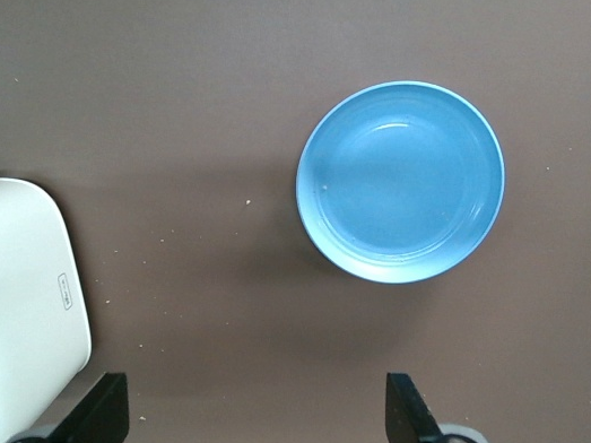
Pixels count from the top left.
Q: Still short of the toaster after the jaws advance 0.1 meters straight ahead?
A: yes
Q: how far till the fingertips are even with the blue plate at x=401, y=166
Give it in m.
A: 0.280 meters
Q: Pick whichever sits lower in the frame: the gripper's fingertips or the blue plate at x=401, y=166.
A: the gripper's fingertips
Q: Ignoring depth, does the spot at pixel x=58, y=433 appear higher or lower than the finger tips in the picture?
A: lower
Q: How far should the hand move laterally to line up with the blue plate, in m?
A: right 0.124 meters
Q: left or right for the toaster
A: left
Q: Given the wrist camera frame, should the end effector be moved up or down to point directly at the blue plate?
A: up
